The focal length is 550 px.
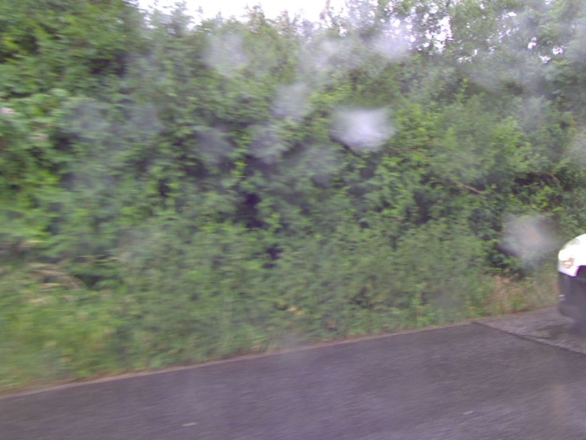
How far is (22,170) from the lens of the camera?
5.55m

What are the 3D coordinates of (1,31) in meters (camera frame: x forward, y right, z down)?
(6.91, -3.61, -2.25)

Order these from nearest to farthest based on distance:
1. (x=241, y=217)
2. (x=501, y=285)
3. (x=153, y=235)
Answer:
(x=153, y=235) < (x=241, y=217) < (x=501, y=285)

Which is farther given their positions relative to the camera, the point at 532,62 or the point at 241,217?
the point at 532,62

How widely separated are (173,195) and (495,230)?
182 inches

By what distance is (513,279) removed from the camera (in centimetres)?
748

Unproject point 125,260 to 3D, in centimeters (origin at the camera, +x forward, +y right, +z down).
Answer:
(508, -150, 35)

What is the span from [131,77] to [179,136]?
84 centimetres

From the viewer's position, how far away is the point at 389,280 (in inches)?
249

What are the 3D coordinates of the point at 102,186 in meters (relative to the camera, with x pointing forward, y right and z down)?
(5.58, -1.89, -0.33)

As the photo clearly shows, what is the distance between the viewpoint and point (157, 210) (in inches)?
221

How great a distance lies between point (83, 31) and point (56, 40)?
75cm

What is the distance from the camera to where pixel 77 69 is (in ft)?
21.0

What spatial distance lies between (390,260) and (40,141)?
12.9 ft

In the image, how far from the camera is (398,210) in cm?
587

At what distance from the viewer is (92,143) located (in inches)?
226

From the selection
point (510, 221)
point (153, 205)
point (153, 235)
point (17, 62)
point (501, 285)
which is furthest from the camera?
point (510, 221)

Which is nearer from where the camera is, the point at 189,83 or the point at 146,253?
the point at 146,253

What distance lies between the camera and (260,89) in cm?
641

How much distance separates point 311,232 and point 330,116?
5.39 ft

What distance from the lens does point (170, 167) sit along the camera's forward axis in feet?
18.4

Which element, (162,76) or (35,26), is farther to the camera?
(35,26)

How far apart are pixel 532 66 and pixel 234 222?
789 cm
